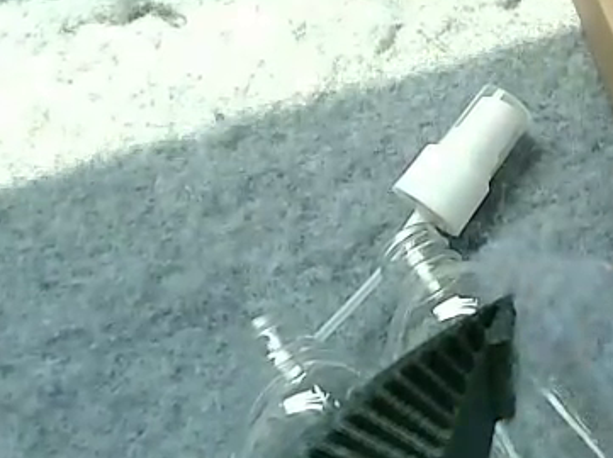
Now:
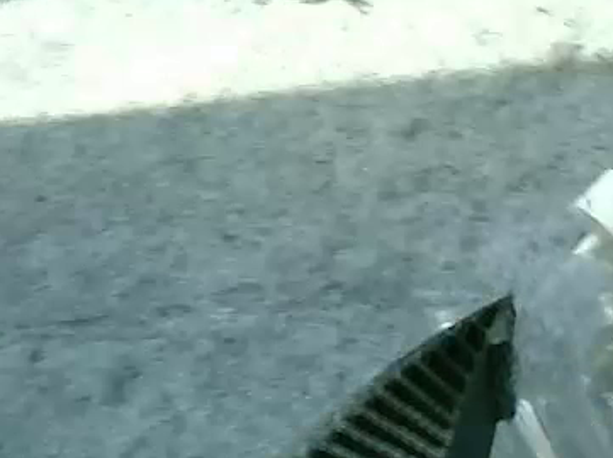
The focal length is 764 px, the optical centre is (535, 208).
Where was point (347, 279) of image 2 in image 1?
[174, 305]
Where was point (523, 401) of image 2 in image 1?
hidden
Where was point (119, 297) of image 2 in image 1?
out of view
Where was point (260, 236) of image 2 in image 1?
[80, 278]
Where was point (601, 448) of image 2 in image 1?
hidden
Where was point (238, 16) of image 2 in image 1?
[45, 49]
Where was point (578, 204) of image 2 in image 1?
[397, 185]
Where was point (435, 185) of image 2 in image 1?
[261, 191]
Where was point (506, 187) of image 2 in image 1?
[334, 180]
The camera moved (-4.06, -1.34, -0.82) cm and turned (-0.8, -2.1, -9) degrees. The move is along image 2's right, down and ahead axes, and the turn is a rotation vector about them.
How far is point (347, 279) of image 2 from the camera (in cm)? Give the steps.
In image 1: (174, 305)
Lens distortion: small
With the camera's turn undone = (174, 305) rotated by (0.8, 2.1, 9) degrees = (198, 238)
Parallax in x = 198 - 347 = -149 px
Pixels from centre = 198 - 535 = -337 px
Depth = (focal length × move right - pixels from centre × move ahead) / parallax = (764 × (-4.06) - (-337) × (-0.82)) / (-149) = (-3101.84 - 276.34) / (-149) = -3378.18 / (-149) = 22.7 cm
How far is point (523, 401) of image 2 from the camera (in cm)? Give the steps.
In image 1: hidden, so can't triangulate
Depth ≈ 21.5 cm
